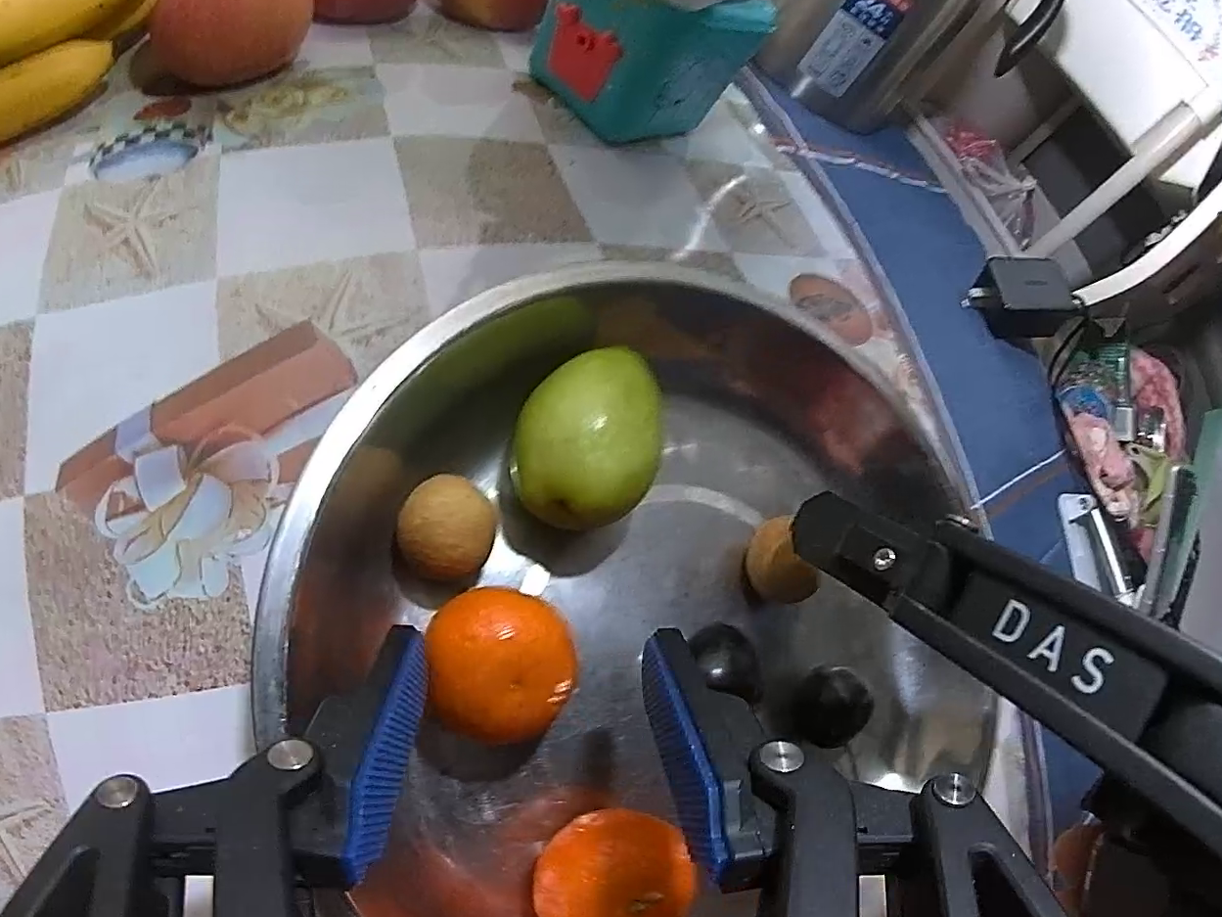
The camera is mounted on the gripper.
the tangerine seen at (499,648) is the destination; in depth from the camera, the teal box seen at (635,65) goes closer
Considering only the image's vertical axis, the way the tangerine lies from the steel bowl seen at (771,409) is down.
In image terms, the vertical direction the green fruit seen at (586,435) must move to reach the teal box seen at (635,65) is up.
Pushing the tangerine to the steel bowl seen at (771,409) moves it, in depth from the camera, farther
